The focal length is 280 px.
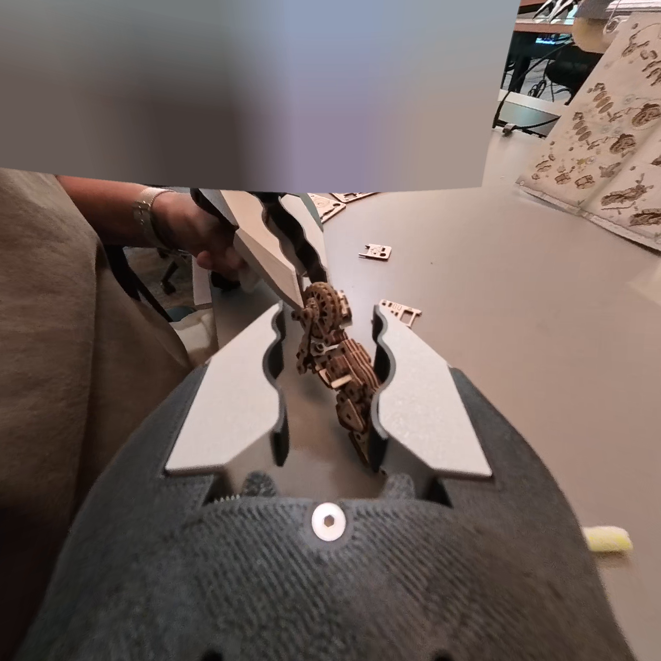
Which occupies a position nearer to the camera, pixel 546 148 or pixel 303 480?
pixel 303 480

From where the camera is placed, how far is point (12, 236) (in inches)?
5.70

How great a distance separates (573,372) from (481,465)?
0.20 m

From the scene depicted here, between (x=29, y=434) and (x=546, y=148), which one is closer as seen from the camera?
(x=29, y=434)

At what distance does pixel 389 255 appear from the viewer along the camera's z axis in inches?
12.12

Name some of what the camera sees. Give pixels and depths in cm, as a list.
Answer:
- printed instruction sheet (608,161): 30.1 cm
- metal wristband (144,215): 27.6 cm

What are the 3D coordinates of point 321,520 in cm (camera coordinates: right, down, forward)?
(-0.2, 3.5, 5.2)

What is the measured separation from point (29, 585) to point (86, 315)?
12.9 centimetres

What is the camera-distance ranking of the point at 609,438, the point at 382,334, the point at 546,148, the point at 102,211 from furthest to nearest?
the point at 546,148
the point at 102,211
the point at 609,438
the point at 382,334

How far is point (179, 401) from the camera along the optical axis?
0.08 metres

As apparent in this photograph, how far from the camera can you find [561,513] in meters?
0.06

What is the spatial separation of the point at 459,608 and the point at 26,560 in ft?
0.55

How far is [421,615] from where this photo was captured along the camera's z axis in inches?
1.57

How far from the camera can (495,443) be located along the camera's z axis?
68mm

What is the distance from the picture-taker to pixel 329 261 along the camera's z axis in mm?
310

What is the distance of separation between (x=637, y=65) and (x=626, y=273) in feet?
0.69

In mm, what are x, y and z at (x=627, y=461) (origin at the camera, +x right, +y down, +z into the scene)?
(177, 78, 165)

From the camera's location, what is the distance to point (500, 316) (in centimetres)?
24.2
